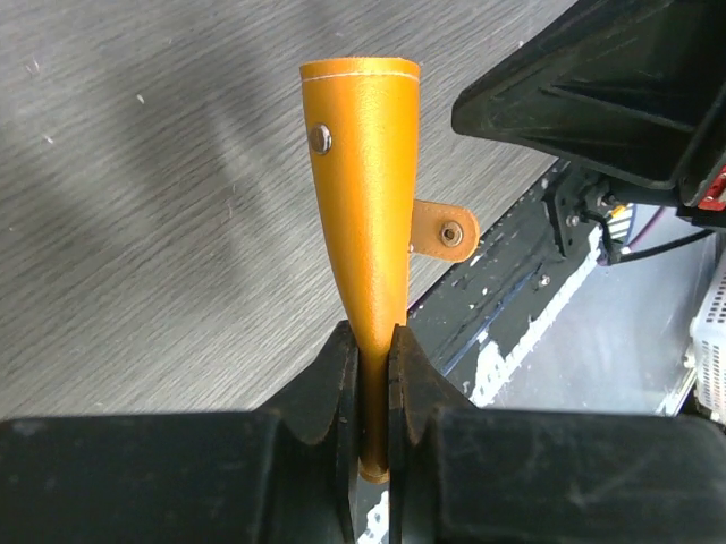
I want to know how far the point at (605, 24) is from the camera. Use inches.
5.5 inches.
Estimate the distance from the camera to the point at (301, 143). Use inches.
9.2 inches.
Determine whether the point at (268, 245) is located at a distance greater than 5.3 inches from the camera. True or false?
True.
How far apart, point to point, are the point at (301, 143) and the point at (248, 27)? Use inches.
2.1 inches.
Distance of the point at (244, 394) from camera < 4.4 inches? True or false?
False.
At what distance from the camera does the point at (248, 27) appear? Use inches.
8.1 inches.
